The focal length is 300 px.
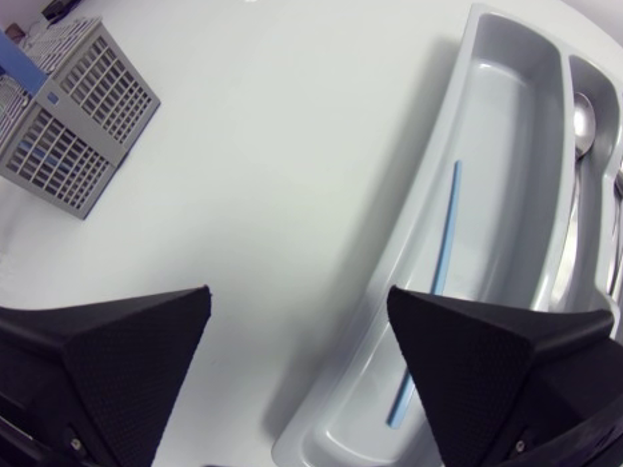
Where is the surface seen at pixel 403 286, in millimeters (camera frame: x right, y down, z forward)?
(55, 32, 174)

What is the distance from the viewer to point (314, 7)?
10.80 inches

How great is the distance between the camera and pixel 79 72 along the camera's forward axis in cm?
15.6

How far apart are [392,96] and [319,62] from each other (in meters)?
0.077

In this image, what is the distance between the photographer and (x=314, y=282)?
18.7 centimetres

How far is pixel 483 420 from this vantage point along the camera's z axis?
5.1cm

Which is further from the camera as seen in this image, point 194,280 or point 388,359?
point 194,280

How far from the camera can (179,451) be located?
0.162 metres

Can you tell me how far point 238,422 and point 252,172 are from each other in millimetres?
176

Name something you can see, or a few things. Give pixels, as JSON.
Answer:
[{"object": "spoon", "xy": [582, 126]}]

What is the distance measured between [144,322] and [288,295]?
129mm

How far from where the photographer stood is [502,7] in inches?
9.67

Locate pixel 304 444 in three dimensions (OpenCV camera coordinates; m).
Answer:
(-0.003, 0.110, 0.130)

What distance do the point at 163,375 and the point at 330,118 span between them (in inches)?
8.13

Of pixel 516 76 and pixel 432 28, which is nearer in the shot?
pixel 516 76

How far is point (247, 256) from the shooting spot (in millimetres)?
198

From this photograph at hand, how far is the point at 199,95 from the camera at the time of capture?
0.253m
